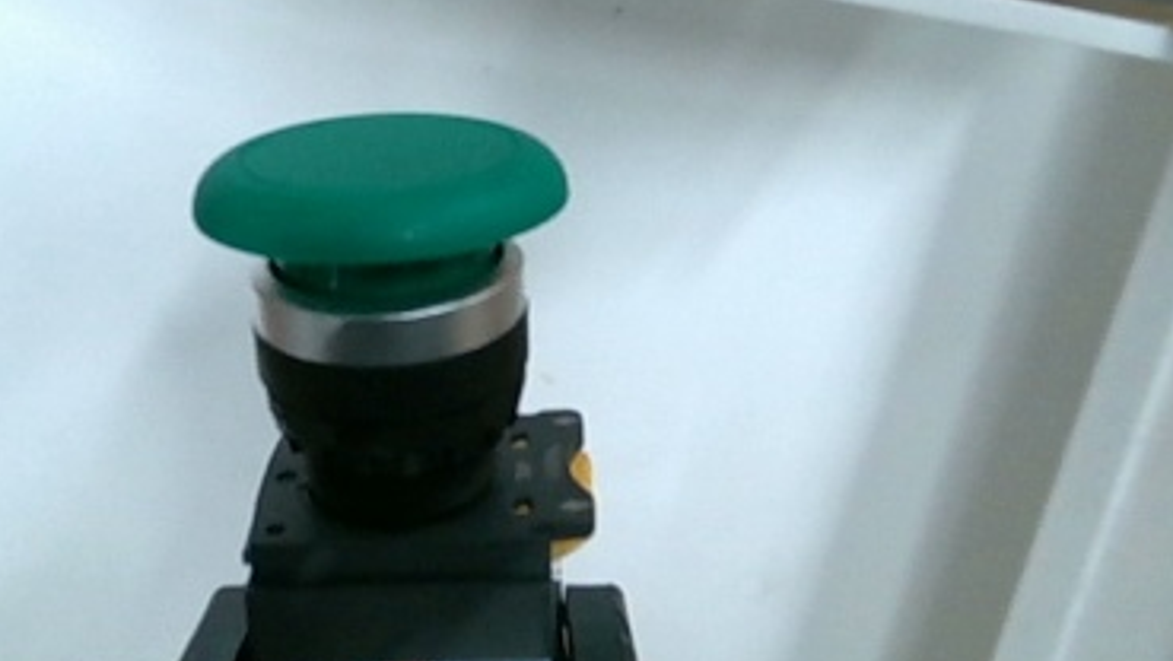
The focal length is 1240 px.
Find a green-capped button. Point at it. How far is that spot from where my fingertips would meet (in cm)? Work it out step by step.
Where the fingertips would meet: pixel (415, 650), depth ≈ 16.4 cm
Green-capped button: pixel (379, 211), depth ≈ 11.8 cm
Ahead = object depth - fingertip depth = 11.8 - 16.4 = -4.6 cm
Right of the fingertips ≈ 0.0 cm
Down from the fingertips ≈ -5.9 cm
Straight-line distance = √(ahead² + right² + down²) = √((-4.6)² + 0.0² + (-5.9)²) = 7.5 cm
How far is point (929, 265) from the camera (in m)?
0.243
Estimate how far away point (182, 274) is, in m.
0.226
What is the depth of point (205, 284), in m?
0.229
